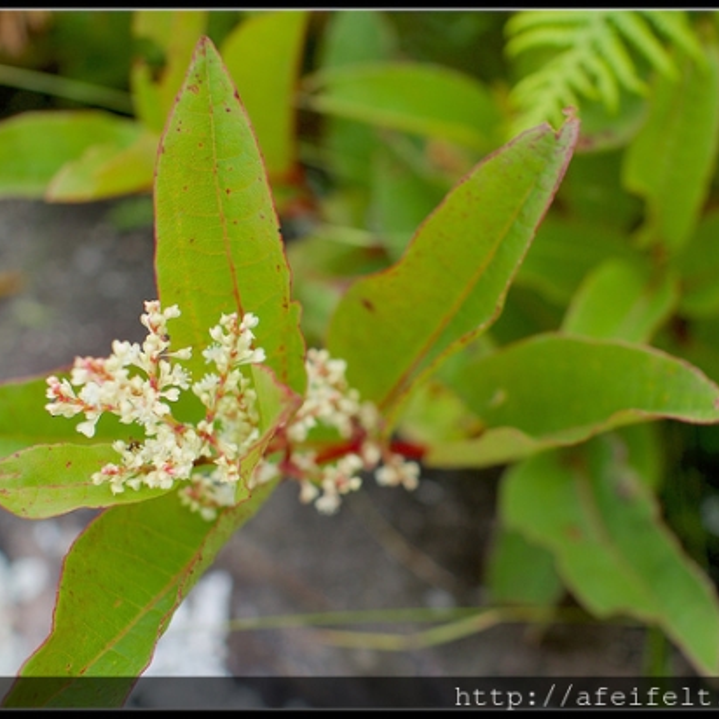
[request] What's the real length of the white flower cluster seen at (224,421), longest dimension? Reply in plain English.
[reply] The physical length of the white flower cluster seen at (224,421) comes to roughly 3.6 inches.
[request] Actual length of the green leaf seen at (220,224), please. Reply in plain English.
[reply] At its longest, the green leaf seen at (220,224) measures roughly 3.5 inches.
